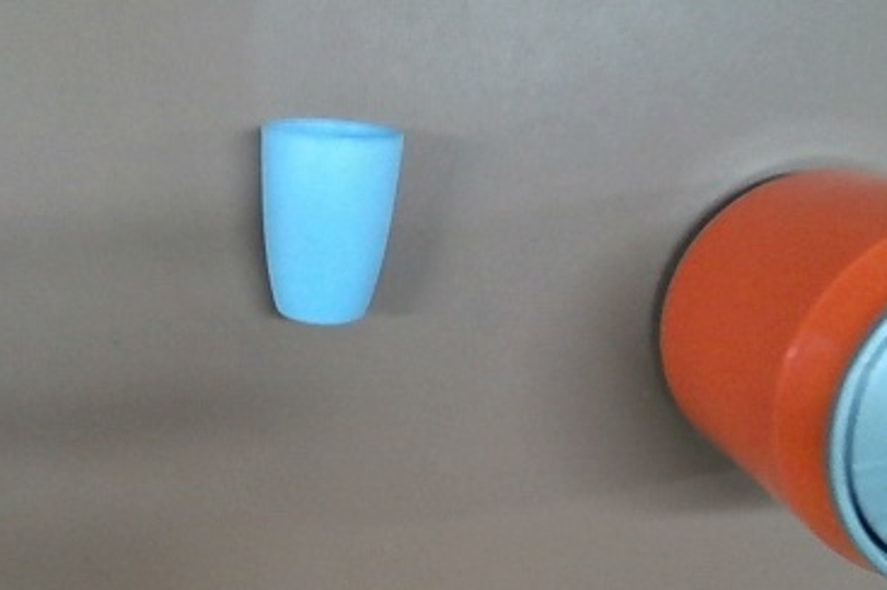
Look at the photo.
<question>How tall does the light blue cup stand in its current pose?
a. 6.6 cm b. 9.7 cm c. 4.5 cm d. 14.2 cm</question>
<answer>a</answer>
